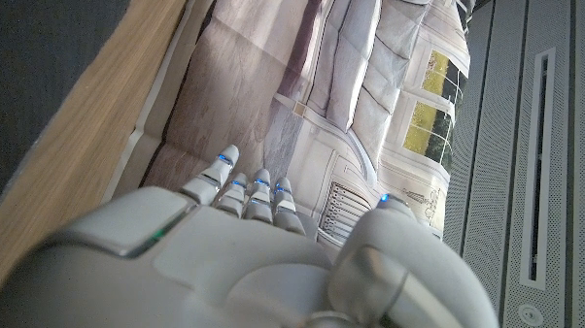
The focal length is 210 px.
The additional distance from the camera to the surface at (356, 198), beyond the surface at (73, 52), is 34.9 cm.
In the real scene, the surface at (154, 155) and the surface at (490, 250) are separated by 152.9 cm, point to point.
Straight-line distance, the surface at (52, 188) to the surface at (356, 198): 50.6 cm.
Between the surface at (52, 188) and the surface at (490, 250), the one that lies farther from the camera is the surface at (490, 250).
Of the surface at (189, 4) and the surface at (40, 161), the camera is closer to the surface at (40, 161).
